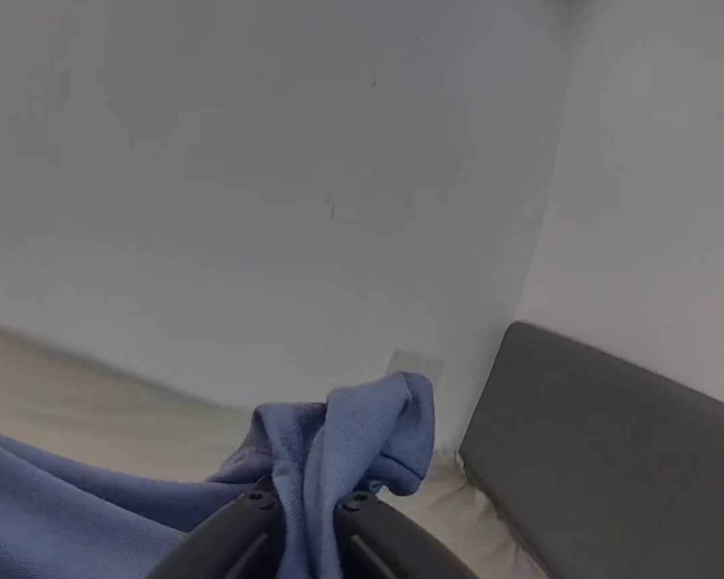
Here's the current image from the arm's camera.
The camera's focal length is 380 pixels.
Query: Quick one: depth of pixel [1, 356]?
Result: 71.3cm.
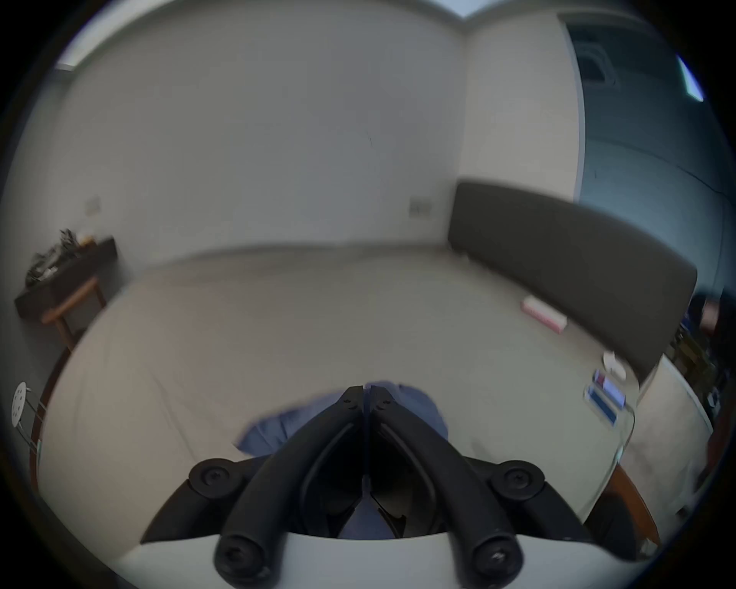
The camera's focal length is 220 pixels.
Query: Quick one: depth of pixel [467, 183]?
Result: 122.2cm.
